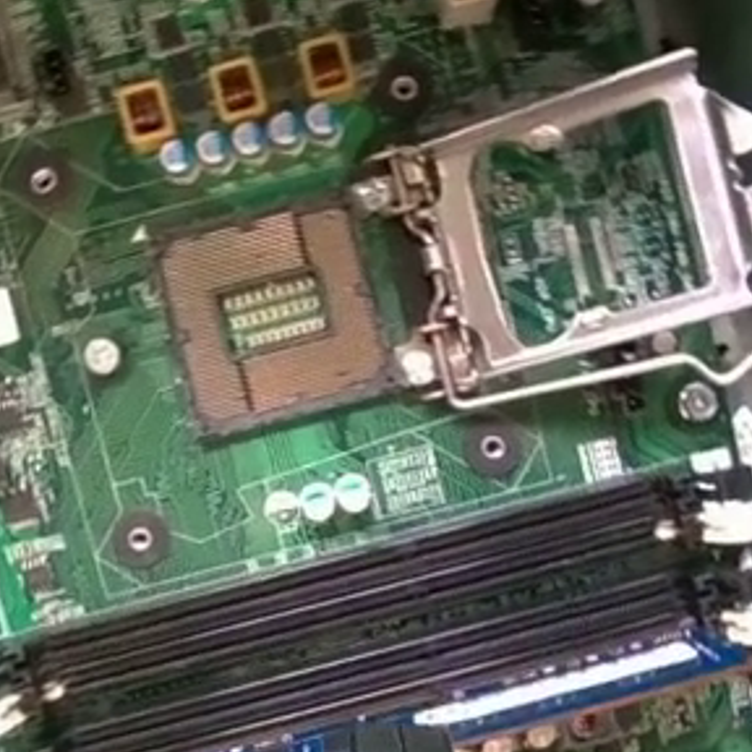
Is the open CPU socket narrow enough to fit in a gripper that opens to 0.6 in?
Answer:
no
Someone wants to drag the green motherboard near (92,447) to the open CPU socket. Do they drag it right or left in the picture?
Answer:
right
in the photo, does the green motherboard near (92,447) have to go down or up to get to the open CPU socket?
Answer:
up
